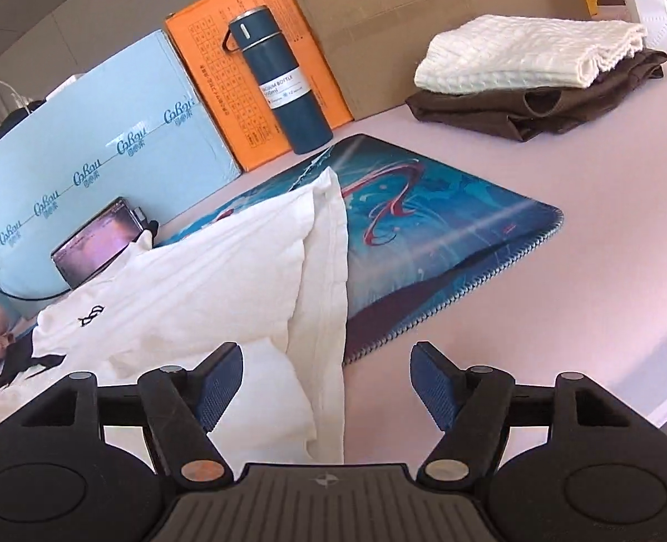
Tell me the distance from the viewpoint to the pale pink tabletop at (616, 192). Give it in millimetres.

around 206 millimetres

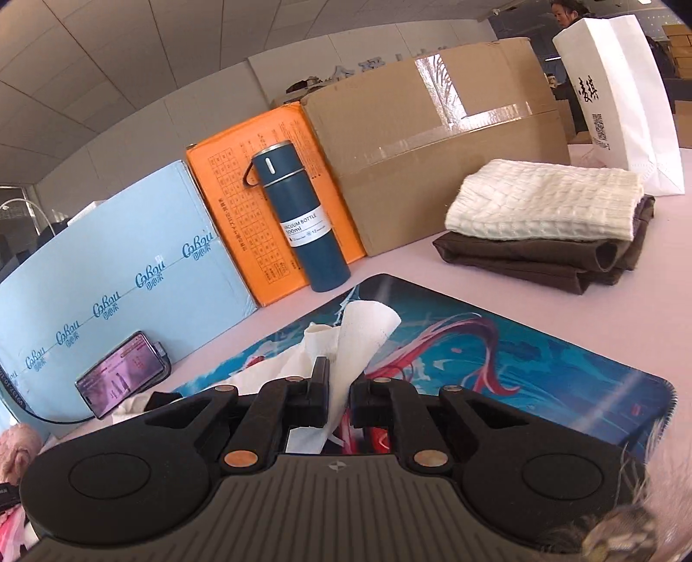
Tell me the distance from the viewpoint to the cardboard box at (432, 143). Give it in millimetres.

around 444 millimetres

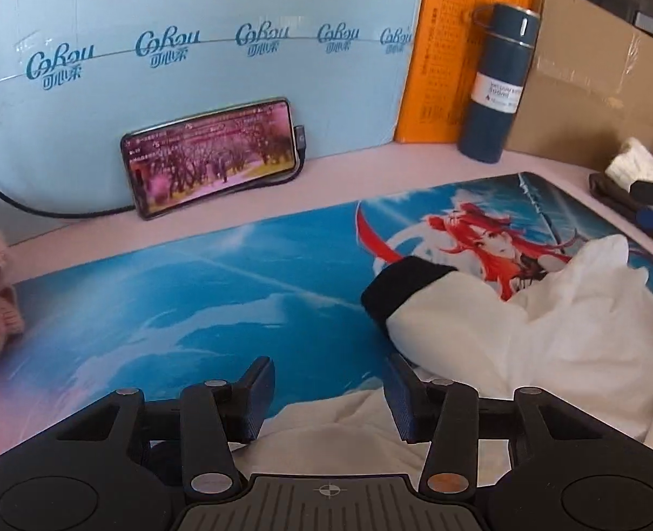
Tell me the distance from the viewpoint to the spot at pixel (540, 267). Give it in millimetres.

around 328 millimetres

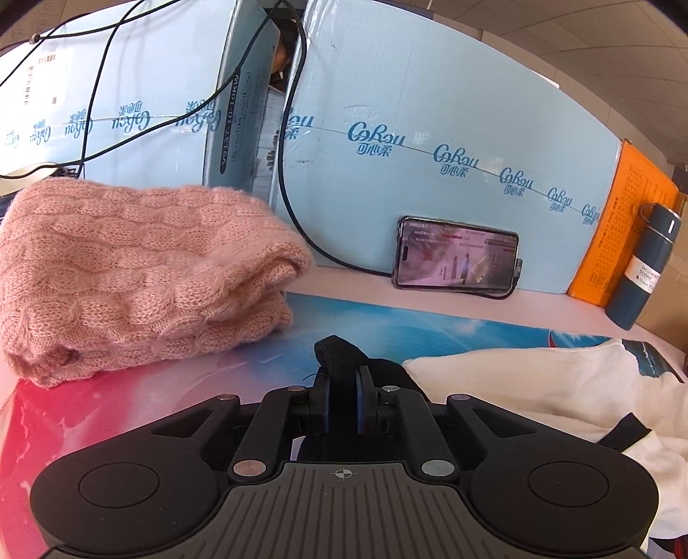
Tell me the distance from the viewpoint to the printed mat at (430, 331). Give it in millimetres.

around 271 millimetres

